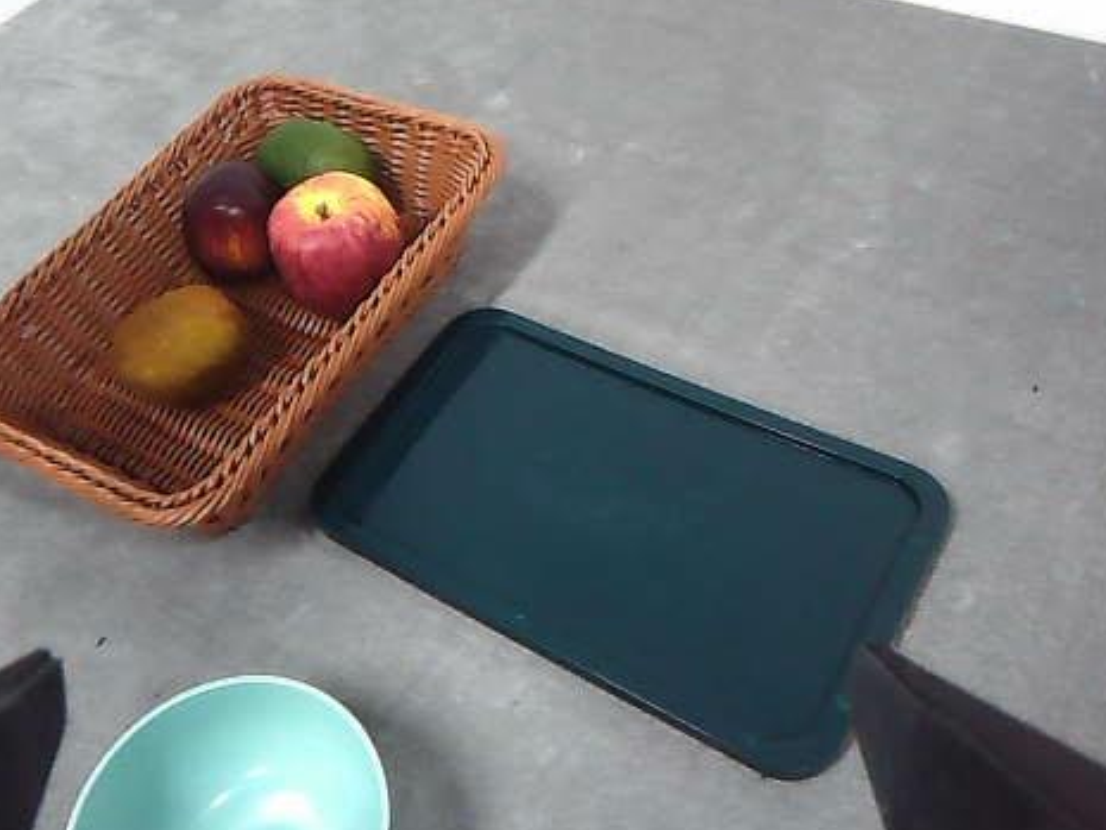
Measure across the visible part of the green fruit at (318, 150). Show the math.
Real span ≈ 6.3 cm
Edges: (257, 156), (364, 147)
Span in pixels = √((364 − 257)² + (156 − 147)²) = 107 px
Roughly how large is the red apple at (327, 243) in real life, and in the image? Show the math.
Real span ≈ 6.9 cm
Edges: (287, 284), (380, 191)
Span in pixels = √((380 − 287)² + (284 − 191)²) = 132 px
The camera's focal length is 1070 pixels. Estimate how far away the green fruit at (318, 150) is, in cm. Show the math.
Distance from the camera = focal length × real span / span in pixels = 1070 × 6.3 / 107 = 63.0 cm
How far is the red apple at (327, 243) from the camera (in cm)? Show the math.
Distance from the camera = focal length × real span / span in pixels = 1070 × 6.9 / 132 = 55.9 cm
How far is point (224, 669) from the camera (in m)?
0.487
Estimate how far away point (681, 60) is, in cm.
71.4
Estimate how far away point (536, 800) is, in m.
0.432
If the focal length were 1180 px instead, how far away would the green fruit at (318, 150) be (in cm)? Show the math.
Distance from the camera = focal length × real span / span in pixels = 1180 × 6.3 / 107 = 69.5 cm
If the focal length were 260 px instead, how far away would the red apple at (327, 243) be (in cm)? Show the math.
Distance from the camera = focal length × real span / span in pixels = 260 × 6.9 / 132 = 13.6 cm
